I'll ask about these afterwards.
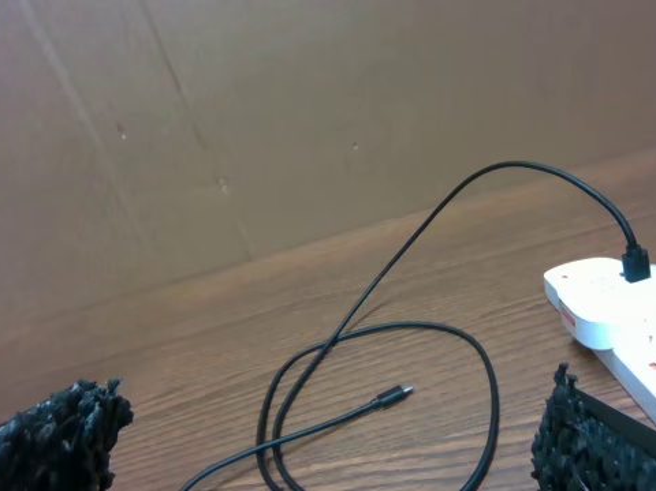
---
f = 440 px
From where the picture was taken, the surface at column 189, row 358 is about 18.8 inches away.
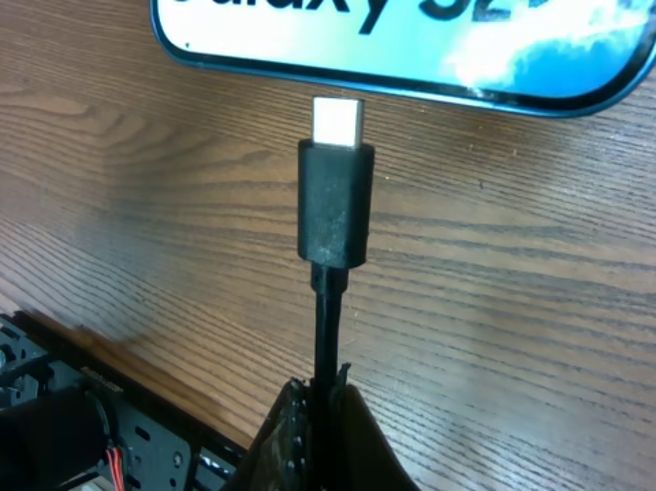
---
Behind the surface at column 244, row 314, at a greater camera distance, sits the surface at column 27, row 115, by 3.8 inches.
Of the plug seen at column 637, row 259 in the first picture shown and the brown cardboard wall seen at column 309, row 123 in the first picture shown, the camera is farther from the brown cardboard wall.
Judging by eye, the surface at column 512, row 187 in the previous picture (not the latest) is 23.5 inches from the camera.
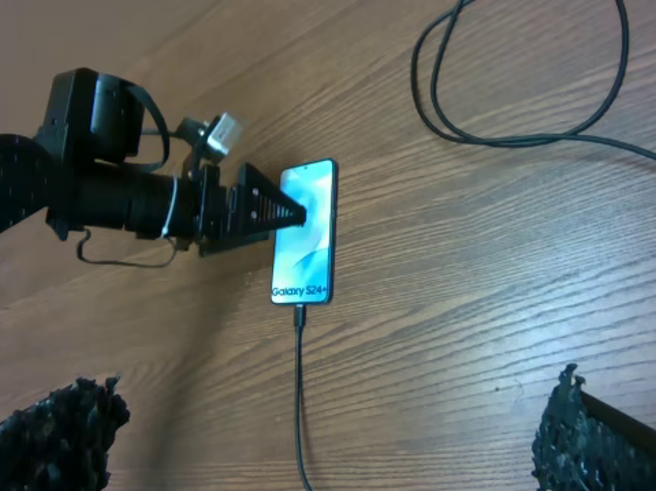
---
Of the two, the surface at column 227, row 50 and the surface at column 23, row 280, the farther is the surface at column 23, row 280.
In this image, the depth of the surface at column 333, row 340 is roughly 17.3 inches.
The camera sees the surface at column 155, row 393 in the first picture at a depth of 17.4 inches.
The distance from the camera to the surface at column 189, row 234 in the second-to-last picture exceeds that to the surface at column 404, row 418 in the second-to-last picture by 2.6 inches.
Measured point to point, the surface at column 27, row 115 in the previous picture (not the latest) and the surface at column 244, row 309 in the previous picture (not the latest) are 11.3 inches apart.
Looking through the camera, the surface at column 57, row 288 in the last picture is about 29.2 inches away.
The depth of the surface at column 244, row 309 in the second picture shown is 12.1 inches.
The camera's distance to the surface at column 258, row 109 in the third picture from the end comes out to 22.8 inches.
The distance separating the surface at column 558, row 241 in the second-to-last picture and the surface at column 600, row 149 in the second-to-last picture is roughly 1.9 inches.
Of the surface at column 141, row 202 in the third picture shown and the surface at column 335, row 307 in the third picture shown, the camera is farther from the surface at column 335, row 307 in the third picture shown.
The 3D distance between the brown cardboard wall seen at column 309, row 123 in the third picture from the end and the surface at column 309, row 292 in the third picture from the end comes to 8.9 inches.
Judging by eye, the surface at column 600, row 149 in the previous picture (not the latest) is 8.2 inches from the camera.
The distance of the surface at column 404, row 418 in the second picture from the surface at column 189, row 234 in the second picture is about 7.7 inches.
